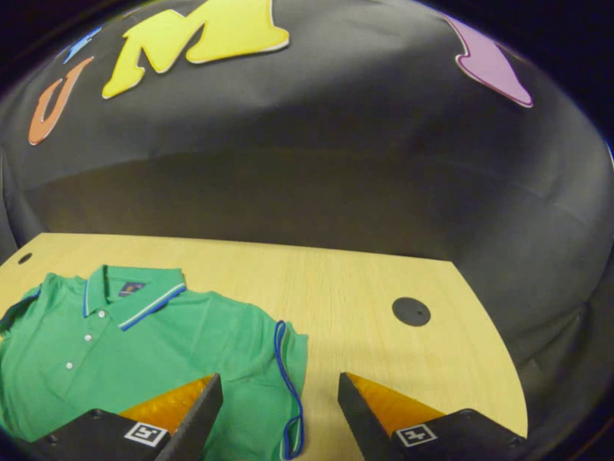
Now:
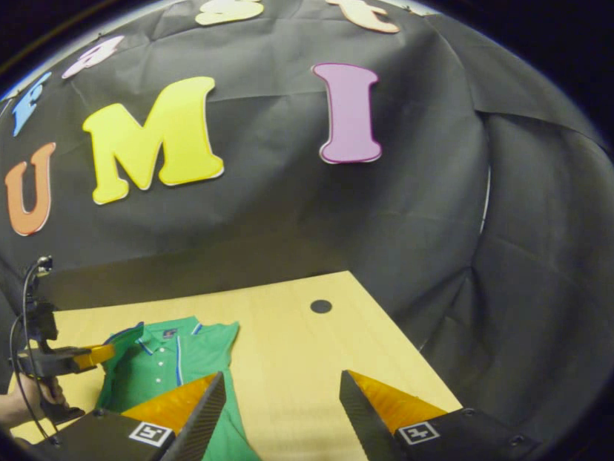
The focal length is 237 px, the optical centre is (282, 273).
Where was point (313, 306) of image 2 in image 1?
[397, 308]
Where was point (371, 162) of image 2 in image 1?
[524, 109]
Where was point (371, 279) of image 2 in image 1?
[487, 286]
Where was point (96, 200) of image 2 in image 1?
[105, 94]
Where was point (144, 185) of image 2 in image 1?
[163, 67]
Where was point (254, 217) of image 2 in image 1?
[332, 115]
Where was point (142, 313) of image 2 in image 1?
[121, 251]
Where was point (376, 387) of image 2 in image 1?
on the gripper
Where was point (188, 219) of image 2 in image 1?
[212, 104]
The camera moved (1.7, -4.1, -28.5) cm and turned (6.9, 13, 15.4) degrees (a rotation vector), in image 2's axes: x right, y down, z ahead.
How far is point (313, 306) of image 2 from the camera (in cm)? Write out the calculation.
Same point in image 1: (397, 308)
Lens distortion: too large to triangulate
Depth by eye ≈ 57.9 cm
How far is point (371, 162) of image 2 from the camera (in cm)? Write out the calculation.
Same point in image 1: (524, 109)
Lens distortion: too large to triangulate
Depth by eye ≈ 47.4 cm
